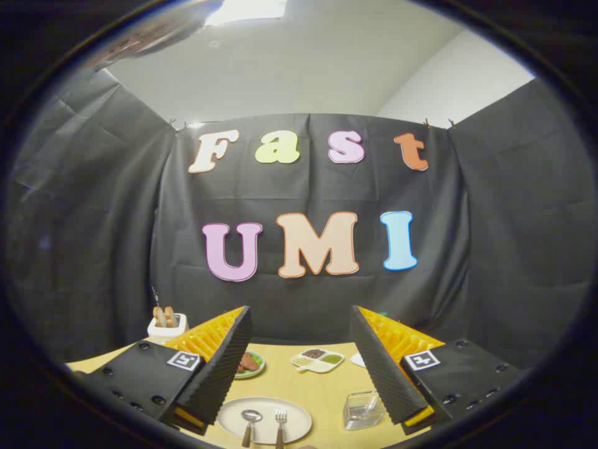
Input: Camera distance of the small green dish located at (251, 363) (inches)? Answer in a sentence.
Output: In camera coordinates, the small green dish located at (251, 363) has a depth of 20.2 inches.
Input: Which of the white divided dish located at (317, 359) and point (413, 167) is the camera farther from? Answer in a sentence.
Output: Out of the white divided dish located at (317, 359) and point (413, 167), the one further from the camera is point (413, 167).
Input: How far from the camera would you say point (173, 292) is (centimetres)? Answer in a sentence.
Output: The camera is separated from point (173, 292) by 84.2 centimetres.
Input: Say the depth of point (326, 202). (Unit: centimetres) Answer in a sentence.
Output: The distance from the camera to point (326, 202) is 90.7 centimetres.
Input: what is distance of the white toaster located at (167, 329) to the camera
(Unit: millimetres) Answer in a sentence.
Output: The range from the camera to the white toaster located at (167, 329) is 469 millimetres.
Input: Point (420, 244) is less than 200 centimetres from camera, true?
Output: yes
